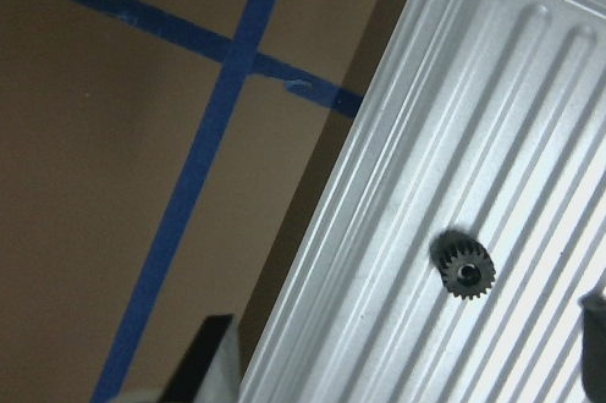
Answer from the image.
Give me the width of the small dark toothed bearing gear, please. Answer in cm.
Answer:
2.0
Report the depth value at the ribbed metal tray. Answer in cm.
Answer:
22.4
